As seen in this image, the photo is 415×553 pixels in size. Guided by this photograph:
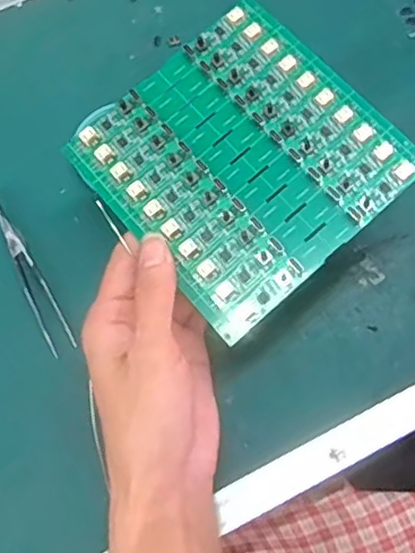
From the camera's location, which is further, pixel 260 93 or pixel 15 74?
pixel 15 74

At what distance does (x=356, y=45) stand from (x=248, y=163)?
18.0cm

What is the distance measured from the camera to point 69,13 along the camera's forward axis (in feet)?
1.49

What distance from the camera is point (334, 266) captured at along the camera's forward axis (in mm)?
384

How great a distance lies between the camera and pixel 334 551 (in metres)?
0.41

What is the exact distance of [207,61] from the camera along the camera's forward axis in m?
0.33

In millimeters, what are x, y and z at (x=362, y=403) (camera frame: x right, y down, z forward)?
(87, 70, 358)

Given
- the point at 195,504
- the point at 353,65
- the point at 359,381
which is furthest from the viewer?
the point at 353,65

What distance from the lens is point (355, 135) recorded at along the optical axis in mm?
315

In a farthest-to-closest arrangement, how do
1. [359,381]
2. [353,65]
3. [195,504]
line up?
[353,65], [359,381], [195,504]

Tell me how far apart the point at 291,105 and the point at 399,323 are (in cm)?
14.3

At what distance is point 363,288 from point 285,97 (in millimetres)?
125

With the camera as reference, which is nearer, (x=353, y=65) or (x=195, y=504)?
(x=195, y=504)

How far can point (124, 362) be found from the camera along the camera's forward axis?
0.967ft

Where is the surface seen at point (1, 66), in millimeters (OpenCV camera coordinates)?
(-146, -150, 442)

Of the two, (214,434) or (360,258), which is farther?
(360,258)

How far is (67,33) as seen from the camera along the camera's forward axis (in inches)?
17.64

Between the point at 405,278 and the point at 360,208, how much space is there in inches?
3.50

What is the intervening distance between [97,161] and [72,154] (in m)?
0.02

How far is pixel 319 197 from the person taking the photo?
0.31m

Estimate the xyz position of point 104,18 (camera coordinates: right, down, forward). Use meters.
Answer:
(-0.076, -0.190, 0.451)

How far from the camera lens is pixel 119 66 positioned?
1.434 feet

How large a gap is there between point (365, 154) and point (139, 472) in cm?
18.5
